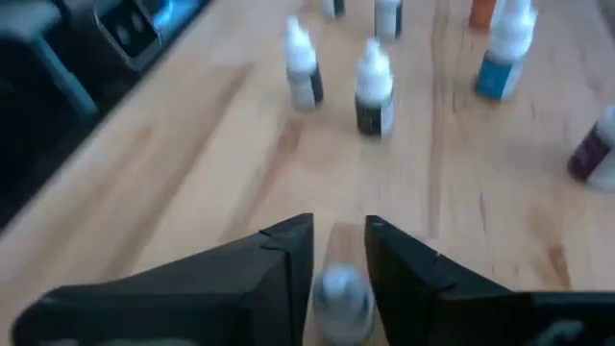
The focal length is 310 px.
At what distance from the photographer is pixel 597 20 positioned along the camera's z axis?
0.613 feet

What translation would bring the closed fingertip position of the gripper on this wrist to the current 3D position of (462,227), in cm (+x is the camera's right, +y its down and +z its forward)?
(4.9, 0.2, 1.4)

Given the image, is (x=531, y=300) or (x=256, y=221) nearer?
(x=531, y=300)

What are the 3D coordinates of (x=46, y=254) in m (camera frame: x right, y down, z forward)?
(-0.132, 0.039, 0.153)

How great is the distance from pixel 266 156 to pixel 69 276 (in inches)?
4.22

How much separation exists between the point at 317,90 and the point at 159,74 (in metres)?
0.14

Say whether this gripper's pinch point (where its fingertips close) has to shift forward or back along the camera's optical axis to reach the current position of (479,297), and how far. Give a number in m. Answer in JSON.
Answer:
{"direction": "back", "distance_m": 0.064}

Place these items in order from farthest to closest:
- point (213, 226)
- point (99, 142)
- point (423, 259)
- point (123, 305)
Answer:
point (99, 142), point (213, 226), point (423, 259), point (123, 305)

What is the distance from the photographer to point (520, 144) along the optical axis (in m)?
0.14

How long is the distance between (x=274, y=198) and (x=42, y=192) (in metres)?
0.14

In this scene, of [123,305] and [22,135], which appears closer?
[123,305]

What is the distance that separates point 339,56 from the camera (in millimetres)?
214

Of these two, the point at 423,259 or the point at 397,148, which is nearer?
the point at 423,259

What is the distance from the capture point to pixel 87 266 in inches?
5.68

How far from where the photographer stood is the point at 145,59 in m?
0.24

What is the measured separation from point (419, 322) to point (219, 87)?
197mm

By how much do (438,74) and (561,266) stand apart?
11.9 cm

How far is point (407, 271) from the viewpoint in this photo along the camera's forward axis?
0.226 feet

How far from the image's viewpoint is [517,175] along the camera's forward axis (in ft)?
0.44

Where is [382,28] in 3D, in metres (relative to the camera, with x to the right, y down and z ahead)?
(0.047, -0.100, 0.212)

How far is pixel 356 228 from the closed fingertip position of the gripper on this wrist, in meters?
0.02

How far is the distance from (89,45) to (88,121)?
0.05 metres

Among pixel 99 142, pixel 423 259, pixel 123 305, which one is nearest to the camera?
pixel 123 305

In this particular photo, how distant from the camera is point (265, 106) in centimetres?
19.5

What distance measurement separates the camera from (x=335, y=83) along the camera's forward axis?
195 mm

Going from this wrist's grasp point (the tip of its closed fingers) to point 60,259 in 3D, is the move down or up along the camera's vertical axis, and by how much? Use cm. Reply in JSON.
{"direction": "down", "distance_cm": 2.2}

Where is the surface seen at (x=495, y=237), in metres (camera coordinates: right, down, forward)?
(0.069, 0.024, 0.118)
